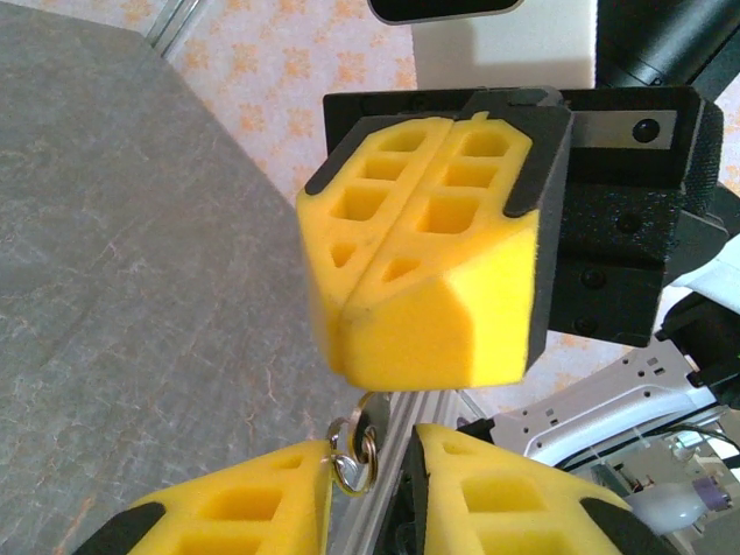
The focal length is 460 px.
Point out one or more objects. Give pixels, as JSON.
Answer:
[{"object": "small metal ring", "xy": [351, 455]}]

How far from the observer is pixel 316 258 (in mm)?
81

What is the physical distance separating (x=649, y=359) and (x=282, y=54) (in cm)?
68.0

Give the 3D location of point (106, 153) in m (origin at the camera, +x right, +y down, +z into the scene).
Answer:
(-0.304, -0.143, 0.521)

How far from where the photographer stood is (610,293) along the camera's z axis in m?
0.124

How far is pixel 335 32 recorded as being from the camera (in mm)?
713

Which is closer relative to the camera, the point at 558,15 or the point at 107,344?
the point at 558,15

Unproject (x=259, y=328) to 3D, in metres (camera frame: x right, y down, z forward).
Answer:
(-0.131, 0.060, 0.539)

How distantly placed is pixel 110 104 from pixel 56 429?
435 millimetres

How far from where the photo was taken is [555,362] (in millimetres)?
773

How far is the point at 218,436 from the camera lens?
41.2 cm

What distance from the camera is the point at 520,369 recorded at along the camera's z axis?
0.087 metres

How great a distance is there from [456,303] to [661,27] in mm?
150

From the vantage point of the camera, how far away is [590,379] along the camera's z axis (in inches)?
17.46

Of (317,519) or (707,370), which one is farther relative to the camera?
(707,370)

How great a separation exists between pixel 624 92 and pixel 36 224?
0.461 m

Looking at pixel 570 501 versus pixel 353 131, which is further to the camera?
pixel 353 131

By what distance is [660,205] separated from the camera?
115 millimetres
